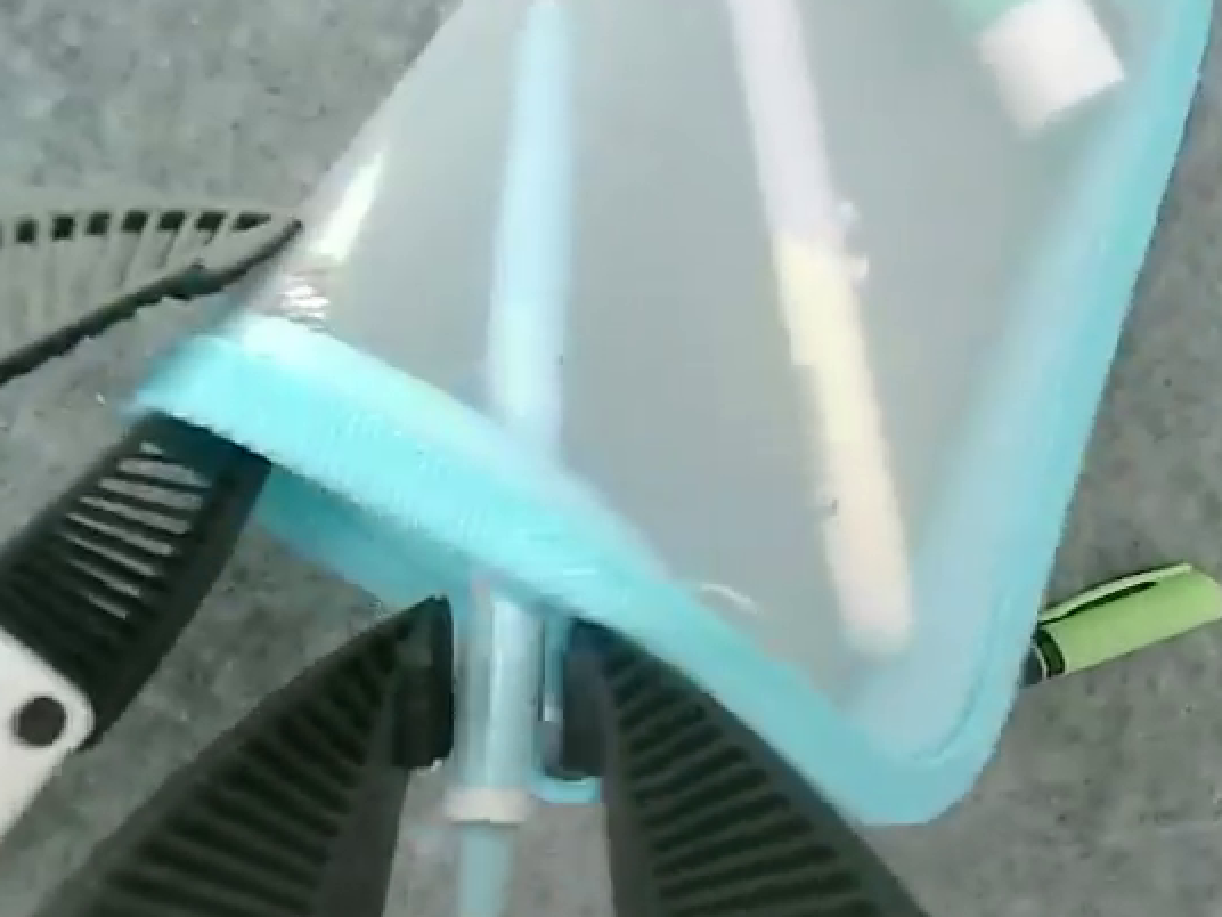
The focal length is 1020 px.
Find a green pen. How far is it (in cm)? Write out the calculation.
Location: (1131, 612)
Opposite edges: (1104, 584), (1129, 652)
Size in pixels = √((1129 - 1104)² + (652 - 584)²) = 72 px
Real size ≈ 1.7 cm
Distance = focal length · real size / size in pixels = 1020 · 1.7 / 72 = 24.1 cm
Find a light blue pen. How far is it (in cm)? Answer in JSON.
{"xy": [489, 804], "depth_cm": 12.7}
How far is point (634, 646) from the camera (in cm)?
12.4
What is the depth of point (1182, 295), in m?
0.24
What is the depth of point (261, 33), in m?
0.22
